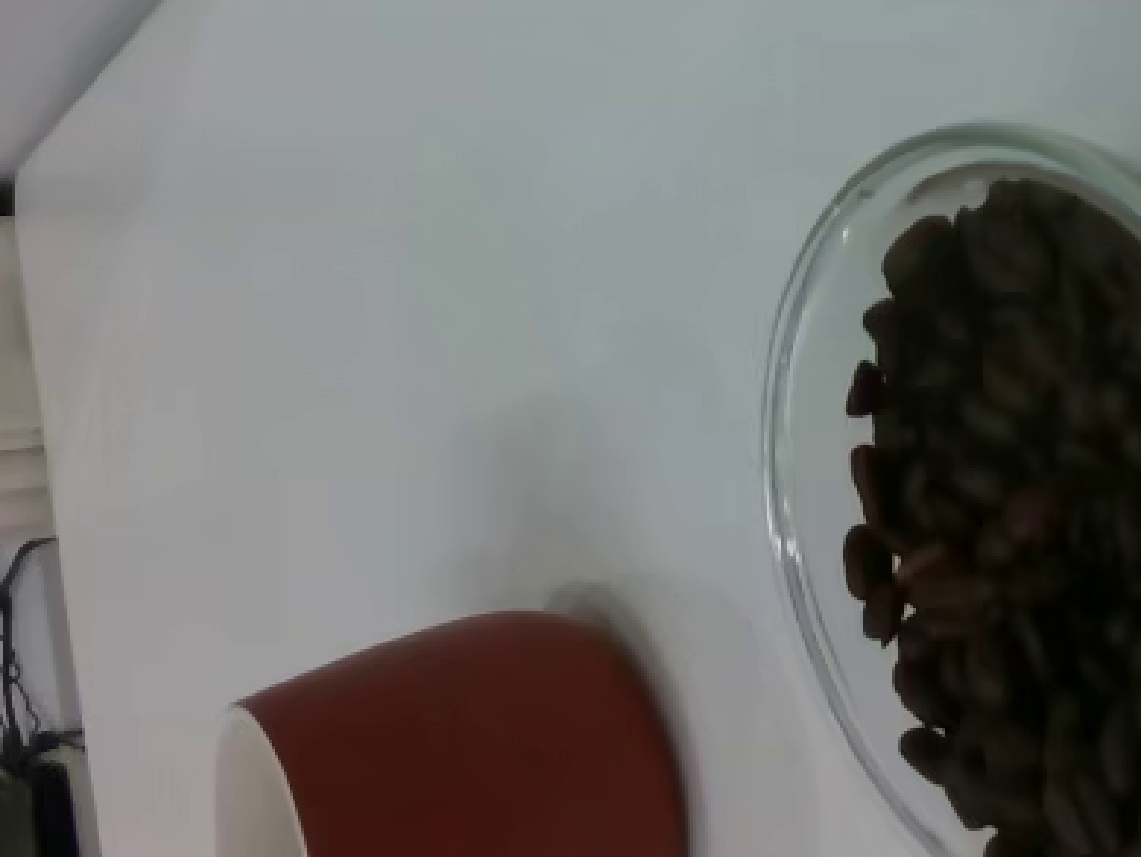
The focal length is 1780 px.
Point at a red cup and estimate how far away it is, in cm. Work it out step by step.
Pixel: (466, 785)
Endpoints: (217, 780), (677, 780)
Apparent span = 677 - 217 = 460 px
Actual span ≈ 10.3 cm
Depth = focal length × actual span / apparent span = 1780 × 10.3 / 460 = 39.9 cm
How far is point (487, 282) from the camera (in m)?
0.467
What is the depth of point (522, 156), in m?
0.442
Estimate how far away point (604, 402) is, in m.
0.419
